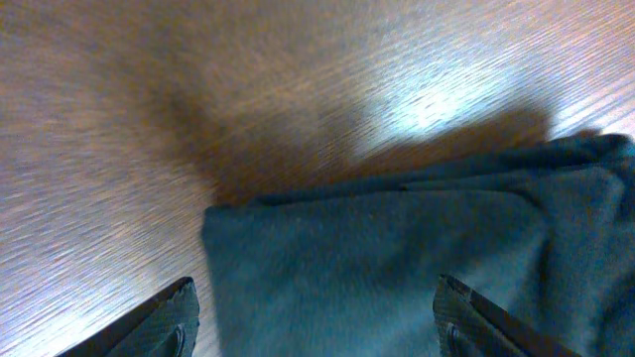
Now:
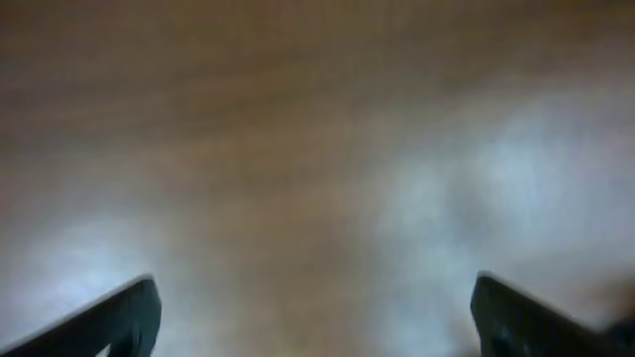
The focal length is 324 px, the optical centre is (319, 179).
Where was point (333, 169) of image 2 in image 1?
out of view
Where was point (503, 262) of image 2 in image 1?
out of view
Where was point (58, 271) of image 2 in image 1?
out of view
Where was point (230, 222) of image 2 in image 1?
out of view
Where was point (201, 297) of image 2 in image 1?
out of view
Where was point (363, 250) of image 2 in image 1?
out of view
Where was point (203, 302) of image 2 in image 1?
out of view
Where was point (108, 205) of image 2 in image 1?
out of view
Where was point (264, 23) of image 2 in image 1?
out of view
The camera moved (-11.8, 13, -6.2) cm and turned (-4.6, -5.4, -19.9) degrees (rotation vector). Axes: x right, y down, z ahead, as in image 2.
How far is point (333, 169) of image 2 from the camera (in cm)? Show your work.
Same point in image 1: out of view, so can't triangulate
Depth ≈ 23.5 cm
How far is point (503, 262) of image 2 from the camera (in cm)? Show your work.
Same point in image 1: out of view, so can't triangulate
Depth ≈ 31.0 cm
